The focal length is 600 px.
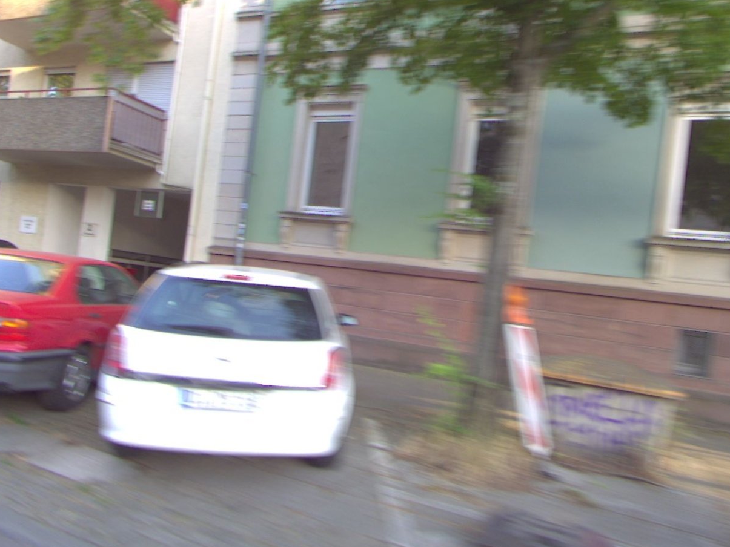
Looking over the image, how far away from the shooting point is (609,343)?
29.0ft

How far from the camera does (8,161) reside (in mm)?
15079

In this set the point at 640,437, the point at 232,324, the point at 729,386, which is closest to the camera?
the point at 232,324

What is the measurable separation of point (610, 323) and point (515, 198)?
4.47m

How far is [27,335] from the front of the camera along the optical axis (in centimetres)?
492

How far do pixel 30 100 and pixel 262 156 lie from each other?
205 inches

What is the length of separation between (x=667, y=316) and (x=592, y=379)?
3948 millimetres

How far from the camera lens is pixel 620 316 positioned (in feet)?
28.9

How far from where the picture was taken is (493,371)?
17.1 ft

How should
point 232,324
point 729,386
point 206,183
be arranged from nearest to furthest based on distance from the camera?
1. point 232,324
2. point 729,386
3. point 206,183

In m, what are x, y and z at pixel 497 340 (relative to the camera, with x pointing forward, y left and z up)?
(5.22, -1.18, -0.58)

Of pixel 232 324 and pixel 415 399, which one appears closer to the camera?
pixel 232 324

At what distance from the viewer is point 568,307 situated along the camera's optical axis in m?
9.15

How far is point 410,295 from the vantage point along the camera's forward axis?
1043 centimetres

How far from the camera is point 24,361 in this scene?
4755 mm

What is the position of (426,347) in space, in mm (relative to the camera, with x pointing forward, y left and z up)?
(10128, -1066, -1224)

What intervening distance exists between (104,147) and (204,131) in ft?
6.36

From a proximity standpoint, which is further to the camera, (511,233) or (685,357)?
(685,357)

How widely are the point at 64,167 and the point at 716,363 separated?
46.9ft

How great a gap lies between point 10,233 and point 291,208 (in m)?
8.26

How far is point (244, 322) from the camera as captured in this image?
4.28m

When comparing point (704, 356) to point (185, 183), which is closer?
point (704, 356)

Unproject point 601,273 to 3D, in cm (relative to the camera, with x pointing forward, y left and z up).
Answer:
(904, -366, 1)
